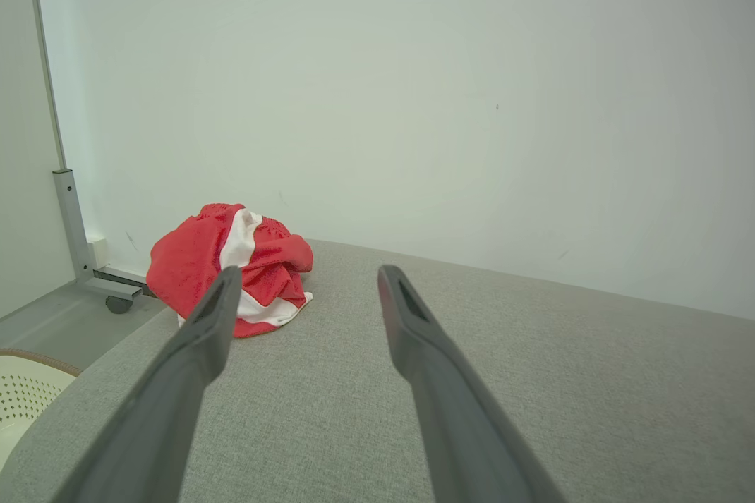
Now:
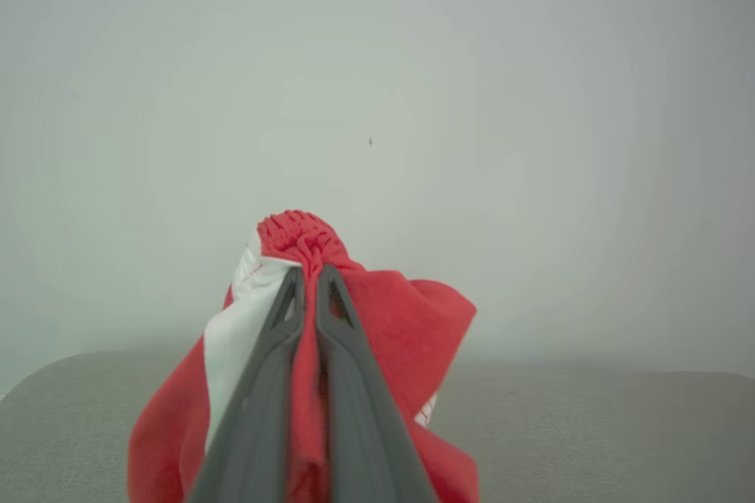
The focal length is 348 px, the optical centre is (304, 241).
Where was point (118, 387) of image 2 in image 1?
[323, 248]
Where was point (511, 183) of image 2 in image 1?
[615, 126]
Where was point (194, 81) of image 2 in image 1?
[369, 78]
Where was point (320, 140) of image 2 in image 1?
[453, 107]
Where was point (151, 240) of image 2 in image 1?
[333, 186]
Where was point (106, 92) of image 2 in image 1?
[316, 91]
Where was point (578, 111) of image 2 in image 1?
[668, 63]
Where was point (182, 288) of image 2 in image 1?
[350, 221]
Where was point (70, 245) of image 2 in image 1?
[282, 192]
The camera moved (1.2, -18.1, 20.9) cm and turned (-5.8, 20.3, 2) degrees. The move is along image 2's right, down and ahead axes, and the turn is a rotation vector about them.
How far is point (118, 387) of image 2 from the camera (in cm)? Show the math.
Same point in image 1: (323, 248)
Lens distortion: small
Without the rotation = (323, 248) rotated by (5.8, -20.3, -2) degrees = (196, 213)
Parallax in y = 213 − 387 = -174 px
Pixels from centre = 213 − 241 = -28 px
Depth = (focal length × move down − pixels from centre × move ahead) ÷ parallax = (348 × (-18.1) − (-28) × 20.9) ÷ (-174) = (-6298.8 − (-585.2)) ÷ (-174) = -5713.6 ÷ (-174) = 32.8 cm
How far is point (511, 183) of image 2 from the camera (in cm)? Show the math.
Same point in image 1: (615, 126)
Lens distortion: too large to triangulate
Depth ≈ 43.5 cm
